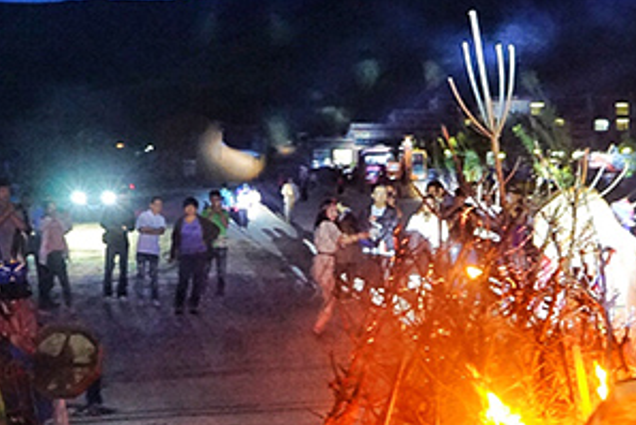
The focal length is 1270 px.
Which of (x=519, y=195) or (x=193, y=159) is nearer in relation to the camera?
(x=519, y=195)

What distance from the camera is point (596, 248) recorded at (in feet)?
24.5

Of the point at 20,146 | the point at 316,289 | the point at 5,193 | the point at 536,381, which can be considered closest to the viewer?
the point at 536,381

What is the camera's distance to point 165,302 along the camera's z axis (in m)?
19.1

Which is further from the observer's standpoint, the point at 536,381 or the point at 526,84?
the point at 526,84

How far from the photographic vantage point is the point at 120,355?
14.6 m

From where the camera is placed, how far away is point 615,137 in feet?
138

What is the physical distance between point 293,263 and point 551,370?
17564mm

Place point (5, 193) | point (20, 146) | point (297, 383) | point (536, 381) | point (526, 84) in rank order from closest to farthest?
point (536, 381)
point (297, 383)
point (5, 193)
point (526, 84)
point (20, 146)

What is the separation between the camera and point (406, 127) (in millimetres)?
54499

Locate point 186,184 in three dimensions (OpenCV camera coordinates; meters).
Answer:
(-6.09, -1.28, 59.49)

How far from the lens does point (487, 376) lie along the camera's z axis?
6778mm

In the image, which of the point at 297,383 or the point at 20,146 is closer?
the point at 297,383

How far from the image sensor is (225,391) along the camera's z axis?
12122mm

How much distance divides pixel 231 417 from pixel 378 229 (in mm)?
5518

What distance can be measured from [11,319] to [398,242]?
121 inches

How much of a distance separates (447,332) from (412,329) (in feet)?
0.62

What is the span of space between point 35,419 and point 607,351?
4180mm

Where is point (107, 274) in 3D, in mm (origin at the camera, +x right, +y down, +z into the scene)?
(-3172, 939, 19319)

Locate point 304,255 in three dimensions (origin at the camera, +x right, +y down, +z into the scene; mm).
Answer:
(-266, 834, 24749)

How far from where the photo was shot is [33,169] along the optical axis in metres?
61.9

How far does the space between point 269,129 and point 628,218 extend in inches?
2571

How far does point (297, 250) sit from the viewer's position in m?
25.6
